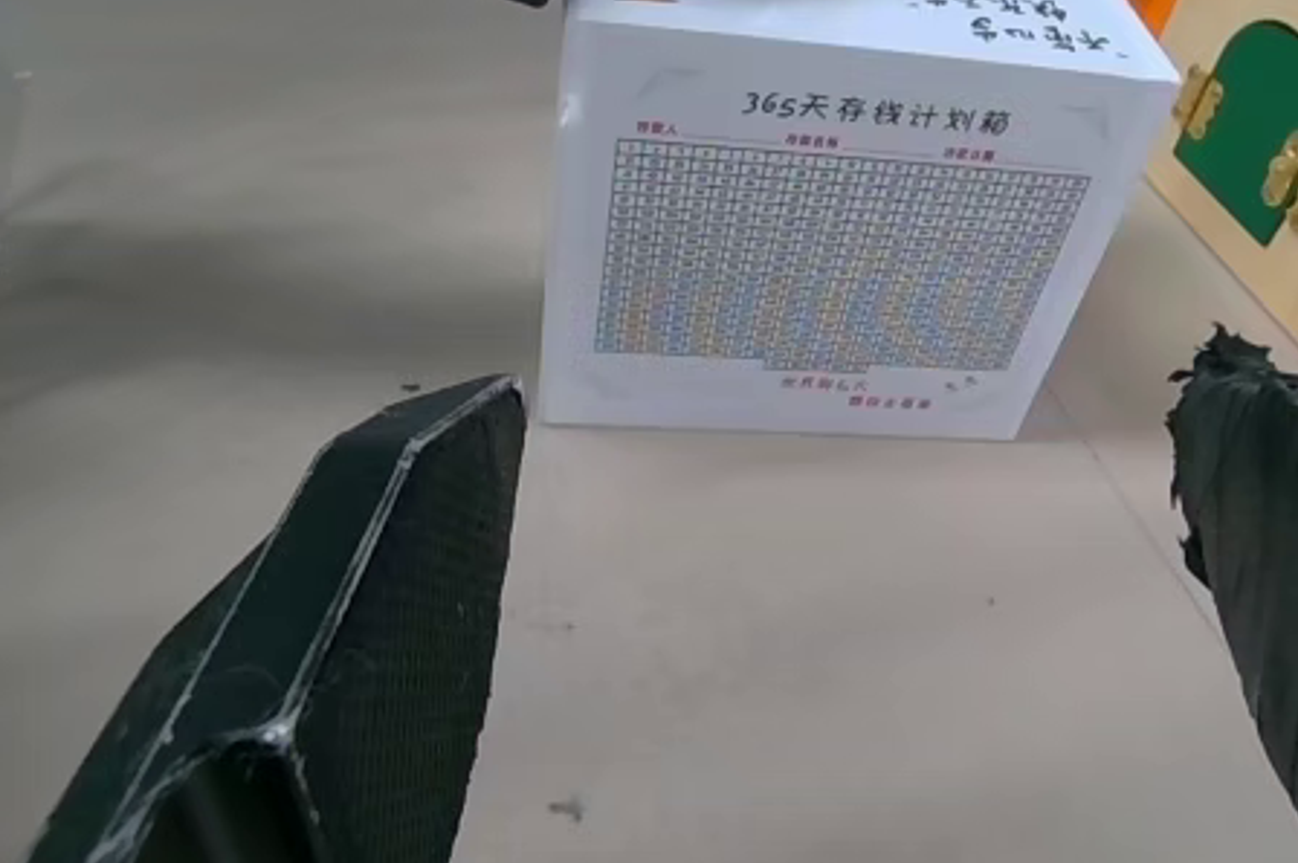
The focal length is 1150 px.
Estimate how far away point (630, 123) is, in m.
0.291
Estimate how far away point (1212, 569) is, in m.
0.096
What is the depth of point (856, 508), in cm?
35.4
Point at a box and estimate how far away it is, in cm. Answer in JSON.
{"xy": [830, 236], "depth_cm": 32.1}
